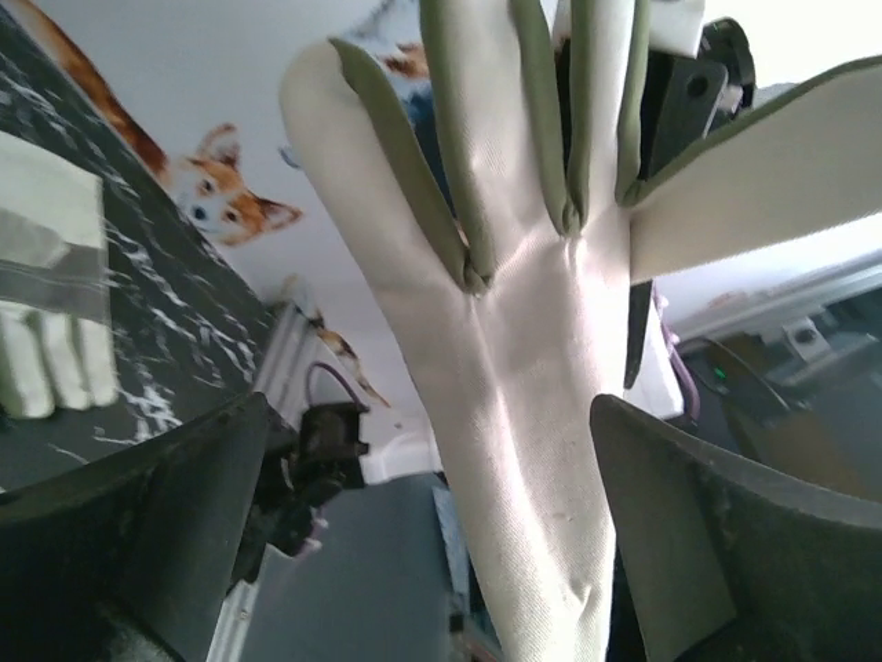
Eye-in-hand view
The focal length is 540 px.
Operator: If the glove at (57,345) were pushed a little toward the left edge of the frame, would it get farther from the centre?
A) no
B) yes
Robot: B
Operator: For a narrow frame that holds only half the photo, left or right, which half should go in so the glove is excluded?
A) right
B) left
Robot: A
